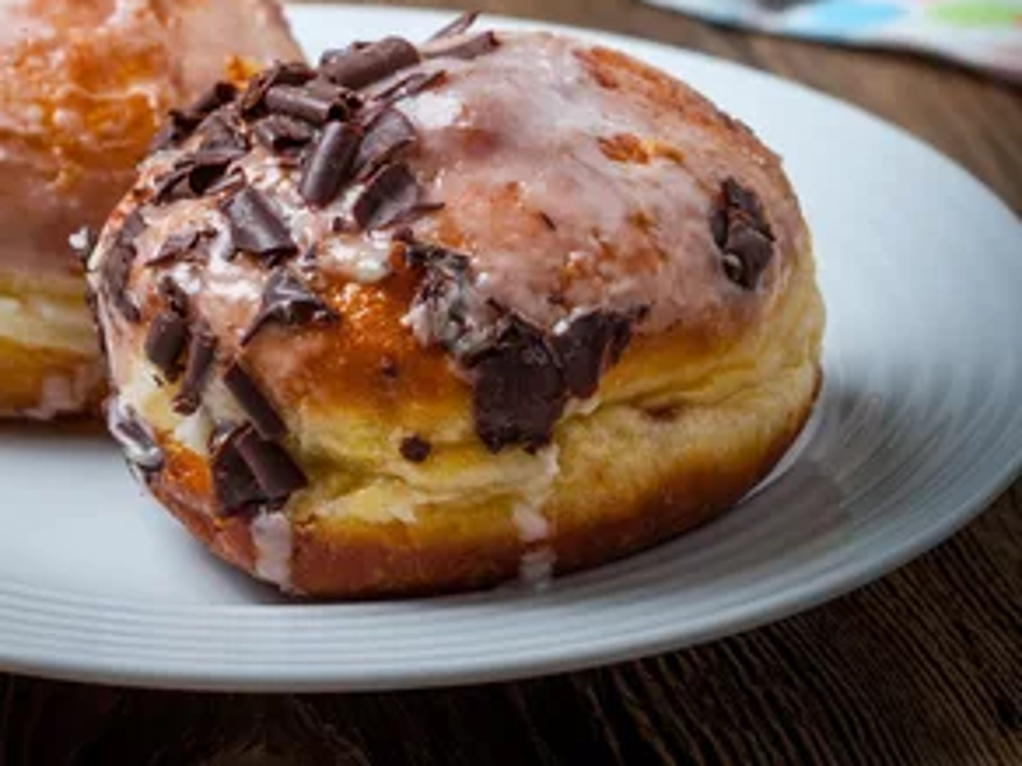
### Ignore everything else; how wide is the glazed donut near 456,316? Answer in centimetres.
about 8.0 centimeters

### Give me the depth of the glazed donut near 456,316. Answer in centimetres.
about 53.4 centimeters

